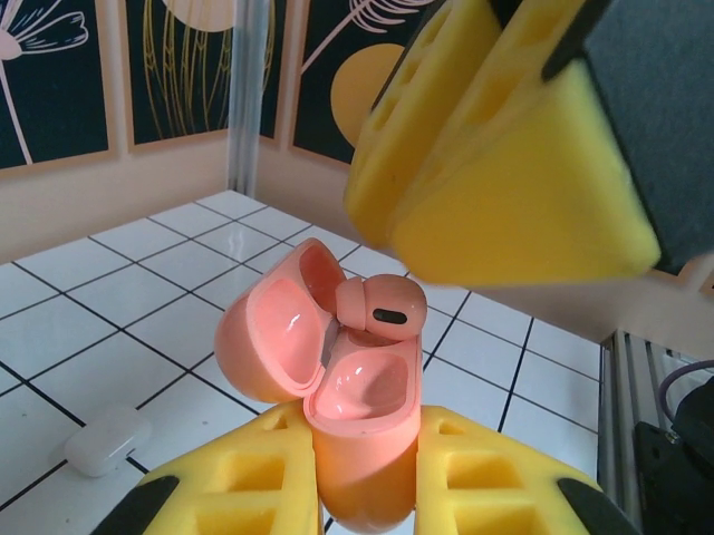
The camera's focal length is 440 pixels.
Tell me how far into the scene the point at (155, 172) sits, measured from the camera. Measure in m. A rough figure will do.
0.71 metres
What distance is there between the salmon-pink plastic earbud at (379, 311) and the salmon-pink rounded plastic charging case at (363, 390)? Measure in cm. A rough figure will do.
2 centimetres
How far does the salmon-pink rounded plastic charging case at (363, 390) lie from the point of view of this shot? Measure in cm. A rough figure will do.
9 centimetres
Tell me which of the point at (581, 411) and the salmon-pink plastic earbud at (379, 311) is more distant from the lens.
the point at (581, 411)
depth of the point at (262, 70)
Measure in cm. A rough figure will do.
79 centimetres
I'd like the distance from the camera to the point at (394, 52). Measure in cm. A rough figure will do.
68 centimetres
